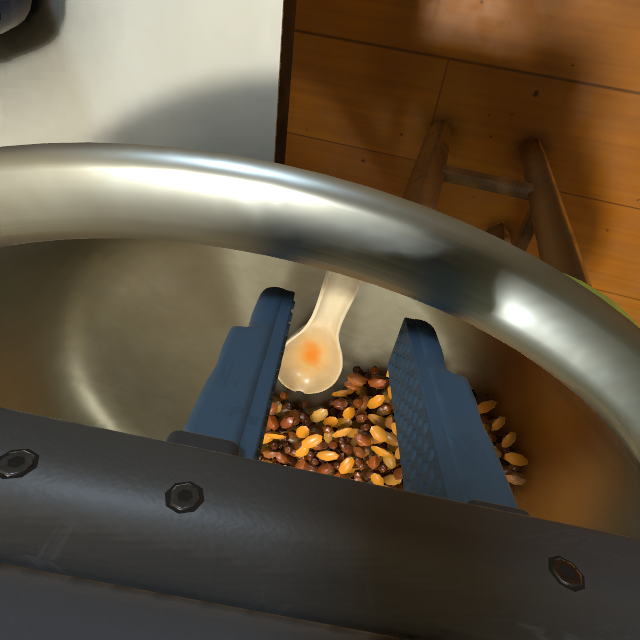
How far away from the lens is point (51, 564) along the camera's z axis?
0.047 m

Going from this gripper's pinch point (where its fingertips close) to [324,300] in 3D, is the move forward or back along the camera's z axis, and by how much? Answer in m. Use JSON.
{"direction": "forward", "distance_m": 0.049}

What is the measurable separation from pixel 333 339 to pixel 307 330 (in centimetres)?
1.6

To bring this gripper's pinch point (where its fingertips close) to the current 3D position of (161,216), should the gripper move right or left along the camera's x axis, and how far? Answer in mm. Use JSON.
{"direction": "left", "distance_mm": 45}

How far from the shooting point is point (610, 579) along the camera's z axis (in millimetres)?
60

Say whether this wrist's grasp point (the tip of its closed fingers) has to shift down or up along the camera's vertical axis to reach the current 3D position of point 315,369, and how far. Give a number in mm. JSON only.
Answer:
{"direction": "down", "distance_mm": 30}

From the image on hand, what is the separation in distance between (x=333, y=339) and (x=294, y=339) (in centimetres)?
2.4

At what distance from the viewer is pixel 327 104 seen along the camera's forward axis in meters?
0.730

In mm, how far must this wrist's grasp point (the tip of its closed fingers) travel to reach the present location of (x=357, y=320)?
128

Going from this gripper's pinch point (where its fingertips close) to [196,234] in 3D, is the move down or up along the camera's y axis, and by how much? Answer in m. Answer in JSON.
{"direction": "up", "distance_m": 0.024}

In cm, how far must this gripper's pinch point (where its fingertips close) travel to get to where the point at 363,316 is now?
12.6

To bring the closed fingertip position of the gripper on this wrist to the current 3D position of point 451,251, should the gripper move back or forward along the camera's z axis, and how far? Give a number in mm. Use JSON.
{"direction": "back", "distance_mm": 49}

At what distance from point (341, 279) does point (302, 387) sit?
0.143 metres

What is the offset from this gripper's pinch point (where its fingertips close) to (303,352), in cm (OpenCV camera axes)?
(-1.8, 1.7, 13.7)

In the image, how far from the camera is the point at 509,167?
71.0 centimetres

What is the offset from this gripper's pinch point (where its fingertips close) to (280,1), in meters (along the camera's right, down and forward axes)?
(-0.024, -0.133, 0.034)

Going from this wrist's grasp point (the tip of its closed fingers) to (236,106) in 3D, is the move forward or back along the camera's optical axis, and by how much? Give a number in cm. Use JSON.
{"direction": "forward", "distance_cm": 6.4}

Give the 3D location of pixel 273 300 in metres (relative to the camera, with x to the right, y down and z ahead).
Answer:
(-0.014, -0.006, 0.136)

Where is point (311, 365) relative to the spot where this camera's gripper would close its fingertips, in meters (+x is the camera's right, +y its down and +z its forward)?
(-0.013, 0.027, 0.148)

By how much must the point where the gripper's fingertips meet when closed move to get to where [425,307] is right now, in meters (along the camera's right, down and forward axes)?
(0.054, -0.010, 0.115)
